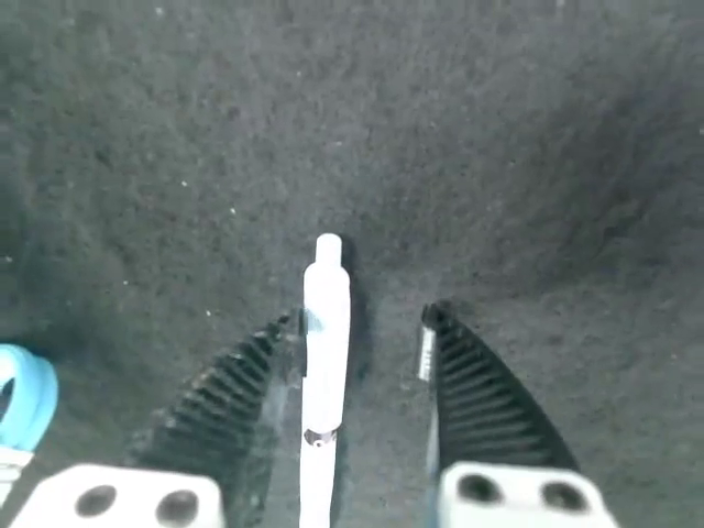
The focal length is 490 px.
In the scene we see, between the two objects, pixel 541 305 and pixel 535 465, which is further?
pixel 541 305

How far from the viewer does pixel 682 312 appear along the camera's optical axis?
124 mm

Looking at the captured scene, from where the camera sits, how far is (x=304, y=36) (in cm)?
9.5

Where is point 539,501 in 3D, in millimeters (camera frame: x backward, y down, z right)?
(-73, 35, 26)

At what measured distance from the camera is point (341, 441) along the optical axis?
0.532 feet

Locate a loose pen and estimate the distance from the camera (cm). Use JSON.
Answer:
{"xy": [327, 352], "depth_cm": 13.1}

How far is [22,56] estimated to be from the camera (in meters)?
0.10

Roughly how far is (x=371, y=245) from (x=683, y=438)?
0.12 m

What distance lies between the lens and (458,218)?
0.11 metres

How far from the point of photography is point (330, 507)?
0.599ft

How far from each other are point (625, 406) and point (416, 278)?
0.07m

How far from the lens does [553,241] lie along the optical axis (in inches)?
4.55

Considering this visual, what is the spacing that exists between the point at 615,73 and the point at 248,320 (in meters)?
0.10

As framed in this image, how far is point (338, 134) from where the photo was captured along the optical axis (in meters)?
0.10

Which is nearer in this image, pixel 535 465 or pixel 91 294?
pixel 535 465

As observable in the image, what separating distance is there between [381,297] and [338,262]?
0.02 m

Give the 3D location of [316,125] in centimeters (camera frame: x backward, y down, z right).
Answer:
(-10.4, -2.9, -0.9)
